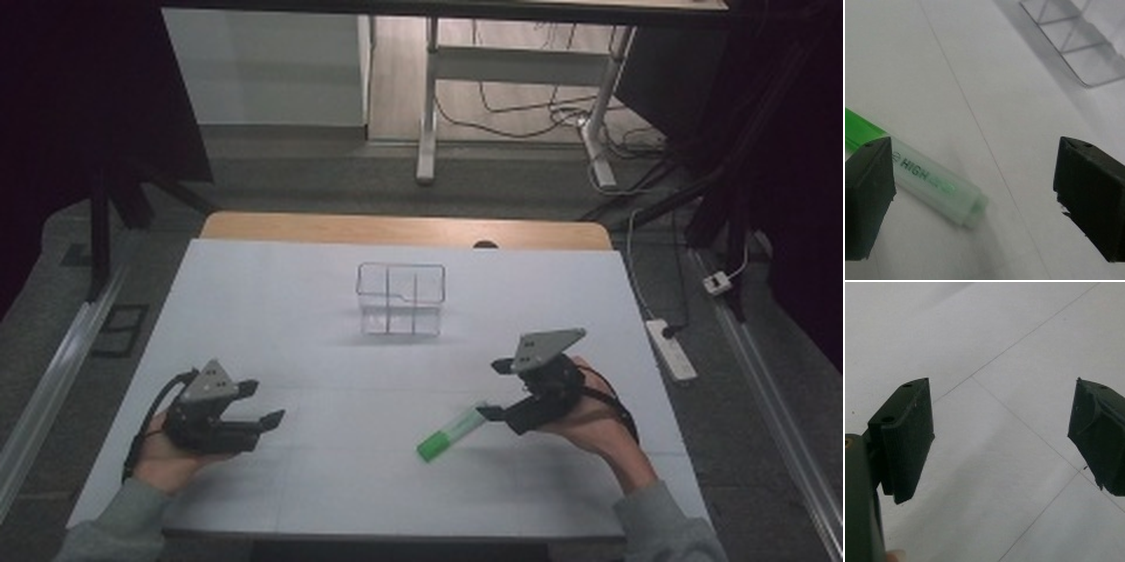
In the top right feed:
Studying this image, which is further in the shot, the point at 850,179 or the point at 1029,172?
the point at 1029,172

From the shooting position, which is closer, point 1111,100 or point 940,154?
point 940,154

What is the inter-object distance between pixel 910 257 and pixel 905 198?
0.035 metres

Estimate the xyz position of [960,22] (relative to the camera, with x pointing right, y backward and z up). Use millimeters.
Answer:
(-24, -249, 115)

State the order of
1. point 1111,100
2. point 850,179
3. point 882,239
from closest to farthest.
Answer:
point 850,179 < point 882,239 < point 1111,100

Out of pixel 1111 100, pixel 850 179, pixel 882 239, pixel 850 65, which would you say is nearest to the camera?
pixel 850 179

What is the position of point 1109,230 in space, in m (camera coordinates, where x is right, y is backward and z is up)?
(0.035, -0.078, -0.026)

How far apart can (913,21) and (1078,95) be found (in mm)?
166

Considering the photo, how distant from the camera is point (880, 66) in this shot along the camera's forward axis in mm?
205

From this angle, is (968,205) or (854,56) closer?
(968,205)

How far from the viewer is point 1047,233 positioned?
0.166 m

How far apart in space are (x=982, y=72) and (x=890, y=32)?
0.094 m

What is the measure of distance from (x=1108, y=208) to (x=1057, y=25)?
9.31 inches

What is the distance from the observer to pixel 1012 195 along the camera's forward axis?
0.569ft

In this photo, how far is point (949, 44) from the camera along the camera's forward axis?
23.0 centimetres

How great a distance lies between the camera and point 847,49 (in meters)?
0.208

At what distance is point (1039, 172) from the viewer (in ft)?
0.608

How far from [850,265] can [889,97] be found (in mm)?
119

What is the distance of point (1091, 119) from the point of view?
8.52 inches

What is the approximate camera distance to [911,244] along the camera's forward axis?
0.147 metres

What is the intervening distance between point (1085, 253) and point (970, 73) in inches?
6.11

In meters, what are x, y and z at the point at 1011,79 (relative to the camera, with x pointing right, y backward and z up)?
(0.022, -0.222, 0.052)

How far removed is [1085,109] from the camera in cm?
22.0
